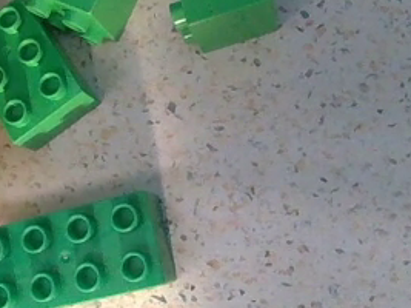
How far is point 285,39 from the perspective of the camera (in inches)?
8.67

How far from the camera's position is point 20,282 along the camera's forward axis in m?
0.202

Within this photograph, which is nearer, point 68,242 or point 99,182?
point 68,242

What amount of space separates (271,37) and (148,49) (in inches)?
1.83

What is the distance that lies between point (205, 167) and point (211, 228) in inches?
0.86

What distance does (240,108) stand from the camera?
0.720 ft

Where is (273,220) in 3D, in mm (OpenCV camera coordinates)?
(23, 23, 212)

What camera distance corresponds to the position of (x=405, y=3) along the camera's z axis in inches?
8.47

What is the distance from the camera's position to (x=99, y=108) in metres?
0.228

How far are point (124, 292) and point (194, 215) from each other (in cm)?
3.8

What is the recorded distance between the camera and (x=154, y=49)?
0.228m

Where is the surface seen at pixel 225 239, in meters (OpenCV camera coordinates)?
(0.007, 0.030, 0.214)

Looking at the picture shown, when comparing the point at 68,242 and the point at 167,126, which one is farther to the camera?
the point at 167,126

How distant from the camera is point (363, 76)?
21.4cm

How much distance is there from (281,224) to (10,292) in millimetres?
94

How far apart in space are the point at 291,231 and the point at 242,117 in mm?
43

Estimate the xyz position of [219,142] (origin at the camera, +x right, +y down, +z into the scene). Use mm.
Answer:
(5, -4, 219)

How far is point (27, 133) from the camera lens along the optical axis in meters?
0.211

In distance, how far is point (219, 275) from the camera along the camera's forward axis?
21.2 centimetres
